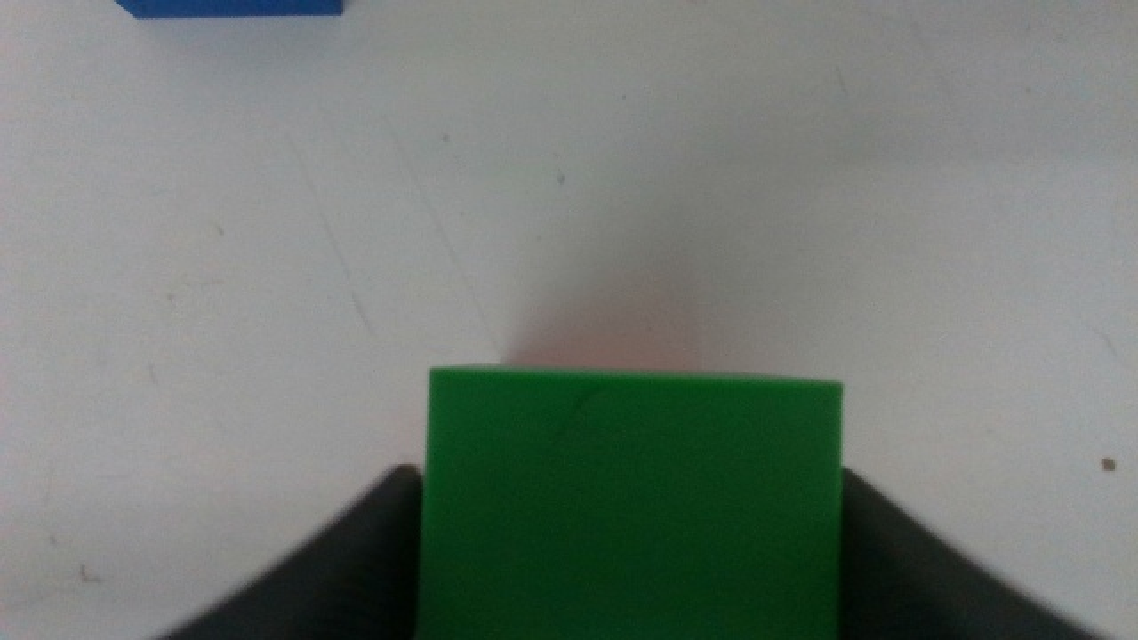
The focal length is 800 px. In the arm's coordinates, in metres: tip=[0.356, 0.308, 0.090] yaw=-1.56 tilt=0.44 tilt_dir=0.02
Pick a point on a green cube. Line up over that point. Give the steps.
Green cube: at (633, 507)
Going straight down, the gripper lands at: (614, 532)
Gap right in the image: about 0.002 m
Gap up in the image: about 0.006 m
Image right, in the arm's axes = (cos(yaw), sin(yaw)) = (cos(-1.56), sin(-1.56)) = (0.011, -1.000)
Image up, in the arm's axes = (-sin(yaw), cos(yaw)) = (1.000, 0.011)
Move = gap right * image right + gap up * image up = 0.002 * (0.011, -1.000) + 0.006 * (1.000, 0.011) = (0.006, -0.002) m
New position = tip + move = (0.356, 0.308) + (0.006, -0.002) = (0.362, 0.306) m
Length of the move = sqrt(0.006^2 + (-0.002)^2) = 0.006 m
Lined up to begin with (within 0.02 m)? 0.006 < 0.02, so yes
